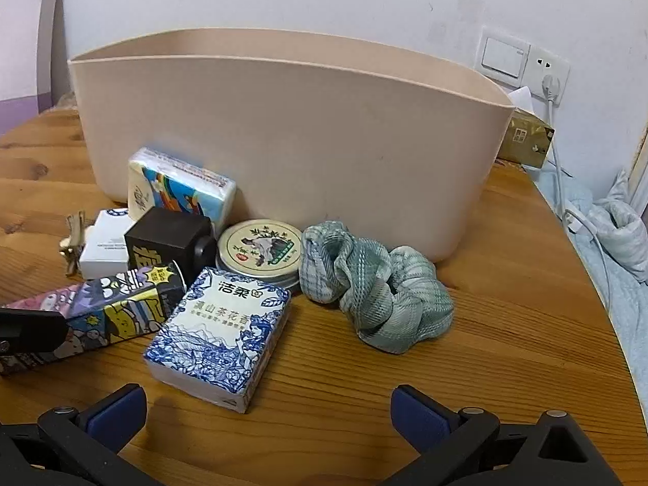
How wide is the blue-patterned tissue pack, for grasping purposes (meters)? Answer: 0.049
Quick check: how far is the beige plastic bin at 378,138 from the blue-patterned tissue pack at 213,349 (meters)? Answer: 0.131
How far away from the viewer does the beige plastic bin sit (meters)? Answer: 0.178
